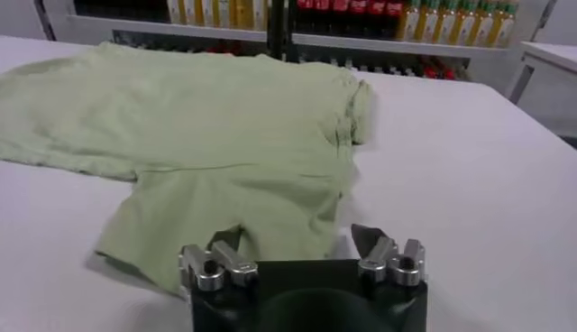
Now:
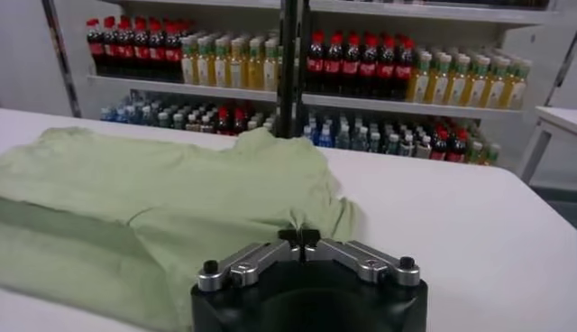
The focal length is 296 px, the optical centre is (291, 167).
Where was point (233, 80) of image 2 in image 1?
[222, 19]
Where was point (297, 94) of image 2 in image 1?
[288, 33]
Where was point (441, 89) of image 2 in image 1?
[431, 27]
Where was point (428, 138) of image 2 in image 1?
hidden
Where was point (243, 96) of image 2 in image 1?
[232, 36]
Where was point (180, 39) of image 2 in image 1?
out of view
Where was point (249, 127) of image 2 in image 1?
hidden
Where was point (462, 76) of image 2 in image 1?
[452, 12]
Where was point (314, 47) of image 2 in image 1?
out of view
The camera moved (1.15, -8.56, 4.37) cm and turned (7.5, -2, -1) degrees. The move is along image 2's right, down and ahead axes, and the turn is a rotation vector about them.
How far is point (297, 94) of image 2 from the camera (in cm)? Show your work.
In image 1: (288, 33)
Lens distortion: small
Corrected for the turn = (288, 33) rotated by (-7.5, 2, 1) degrees = (300, 77)
Shift in y = 77 - 94 = -17 px
Pixels from centre = 77 - 167 = -90 px
Depth = (focal length * move down - pixels from centre * move ahead) / shift = (296 * (-8.56) - (-90) * 4.37) / (-17) = (-2533.76 - (-393.3)) / (-17) = -2140.46 / (-17) = 125.9 cm
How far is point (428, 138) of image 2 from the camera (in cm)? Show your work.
In image 1: hidden, so can't triangulate
Estimated depth ≈ 129.7 cm
